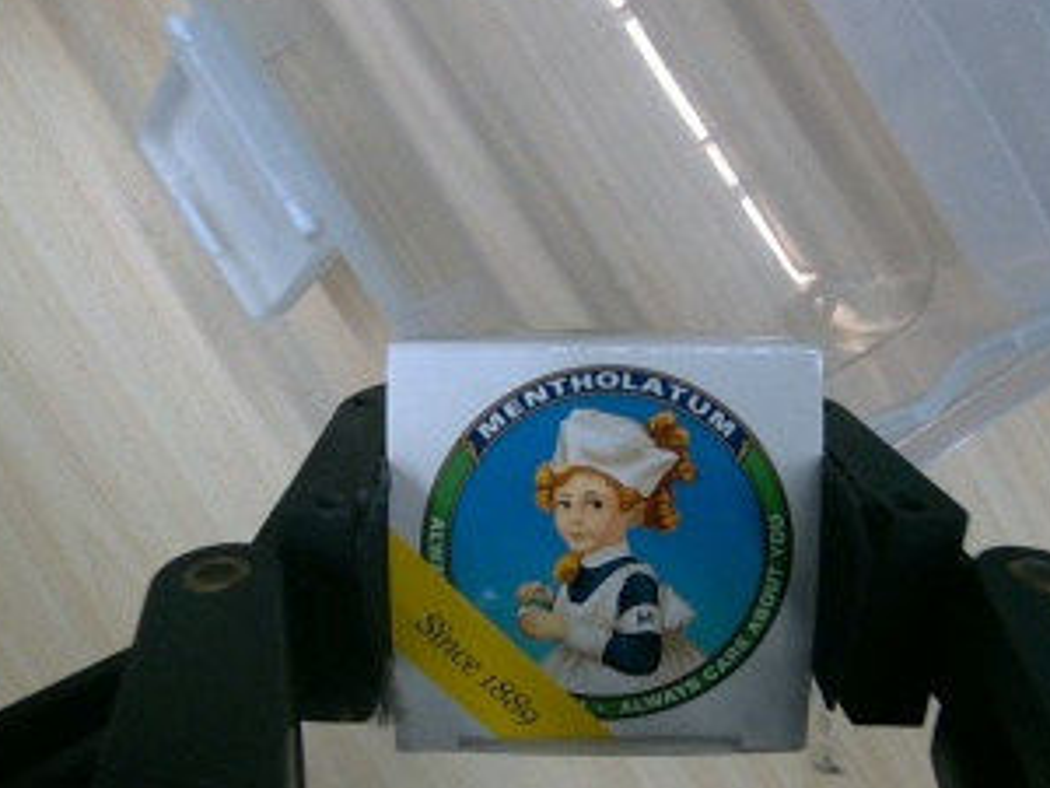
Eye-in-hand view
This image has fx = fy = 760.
> Exceeds 3 cm in width: the small Mentholatum box at [607, 457]? Answer in JSON.
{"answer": true}
> What is the distance between the camera and the small Mentholatum box at [607, 457] in centimeters? Answer in JSON.
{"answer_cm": 8.1}
